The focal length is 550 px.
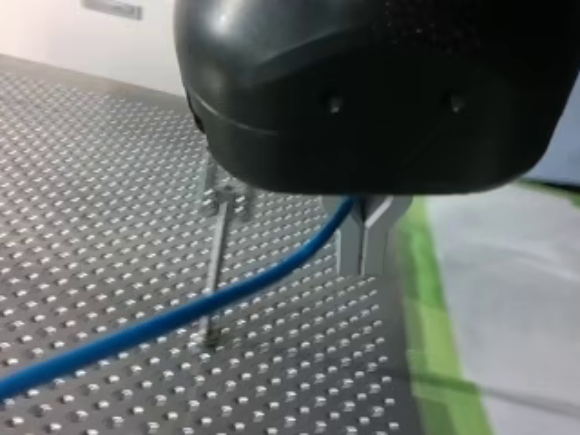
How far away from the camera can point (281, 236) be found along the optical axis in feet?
1.72

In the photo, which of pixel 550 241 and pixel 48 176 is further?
pixel 550 241

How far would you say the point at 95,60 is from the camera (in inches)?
47.32

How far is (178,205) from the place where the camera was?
0.53m

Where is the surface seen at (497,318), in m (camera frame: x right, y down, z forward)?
(0.190, 0.092, 0.494)

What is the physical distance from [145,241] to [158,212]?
0.05 metres

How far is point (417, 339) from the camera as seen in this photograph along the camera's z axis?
43.6cm

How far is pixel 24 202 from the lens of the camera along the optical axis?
0.48 meters

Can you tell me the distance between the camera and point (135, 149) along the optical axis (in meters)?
0.61

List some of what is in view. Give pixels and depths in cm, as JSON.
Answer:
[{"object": "table", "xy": [38, 182], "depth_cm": 51.7}, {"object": "post", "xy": [216, 252], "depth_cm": 35.0}]

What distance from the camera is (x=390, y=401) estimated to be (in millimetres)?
376

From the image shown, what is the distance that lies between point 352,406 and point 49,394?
186 mm

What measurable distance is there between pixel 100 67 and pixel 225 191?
998 millimetres

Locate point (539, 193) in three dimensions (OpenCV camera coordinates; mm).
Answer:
(360, -36, 782)

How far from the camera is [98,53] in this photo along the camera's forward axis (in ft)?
3.93

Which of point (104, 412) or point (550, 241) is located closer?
point (104, 412)

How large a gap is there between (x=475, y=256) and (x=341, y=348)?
0.806 feet

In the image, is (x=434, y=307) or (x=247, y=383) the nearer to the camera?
(x=247, y=383)
